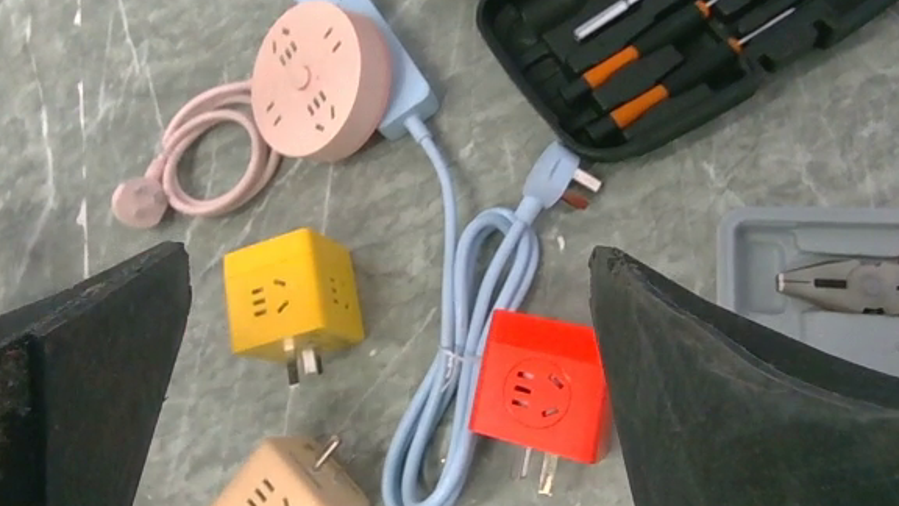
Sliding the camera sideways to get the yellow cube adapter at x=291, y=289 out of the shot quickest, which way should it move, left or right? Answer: Right
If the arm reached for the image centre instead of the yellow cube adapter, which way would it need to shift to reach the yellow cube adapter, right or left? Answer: Left
